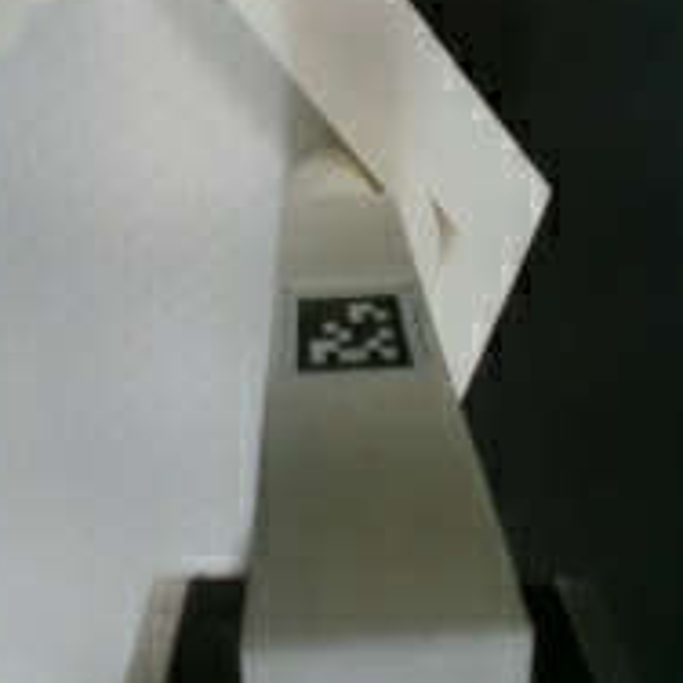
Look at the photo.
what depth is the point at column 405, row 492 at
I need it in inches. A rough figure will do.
3
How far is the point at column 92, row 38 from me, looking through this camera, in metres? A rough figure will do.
0.17
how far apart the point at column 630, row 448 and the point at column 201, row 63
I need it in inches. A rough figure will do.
7
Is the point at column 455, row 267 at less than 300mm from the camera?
yep
